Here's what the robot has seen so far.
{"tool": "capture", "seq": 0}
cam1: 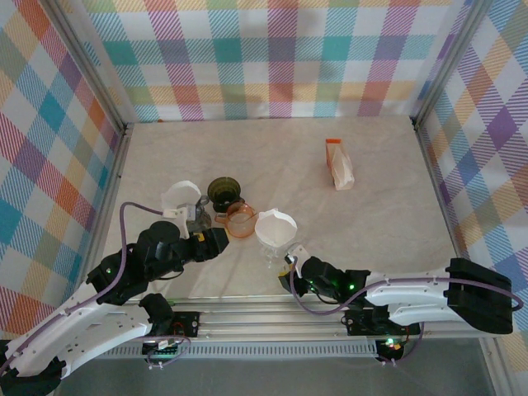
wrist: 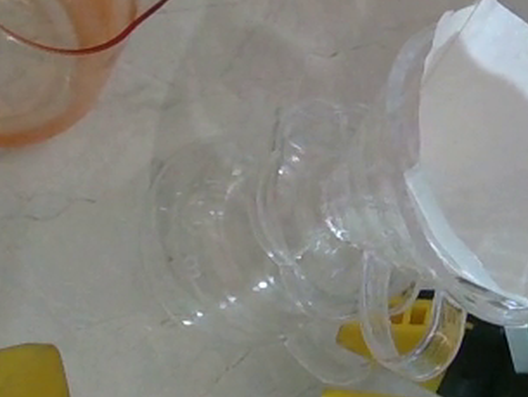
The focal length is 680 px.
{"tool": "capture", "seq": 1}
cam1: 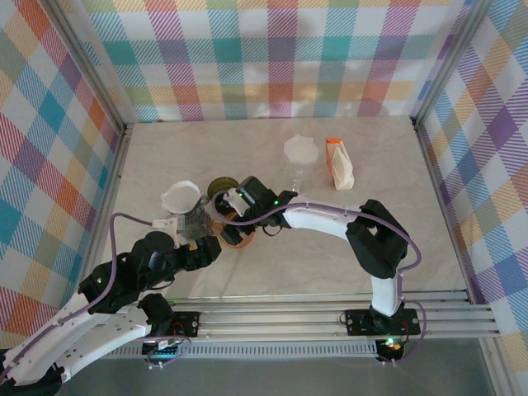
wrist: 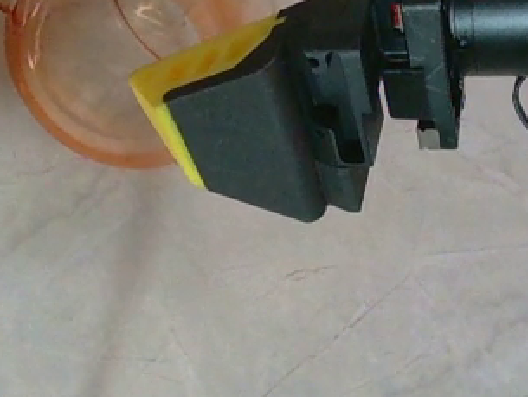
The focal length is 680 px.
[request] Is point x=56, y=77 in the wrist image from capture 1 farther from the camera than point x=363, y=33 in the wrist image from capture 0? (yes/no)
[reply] No
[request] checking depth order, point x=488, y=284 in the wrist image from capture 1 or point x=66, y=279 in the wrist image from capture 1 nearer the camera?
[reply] Point x=66, y=279 in the wrist image from capture 1
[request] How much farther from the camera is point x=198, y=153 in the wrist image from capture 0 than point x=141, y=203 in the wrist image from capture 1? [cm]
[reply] 6.3 cm
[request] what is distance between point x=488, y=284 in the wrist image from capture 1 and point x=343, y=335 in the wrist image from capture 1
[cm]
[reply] 11.8 cm
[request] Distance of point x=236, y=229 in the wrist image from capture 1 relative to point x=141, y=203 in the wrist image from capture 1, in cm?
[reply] 4.8 cm
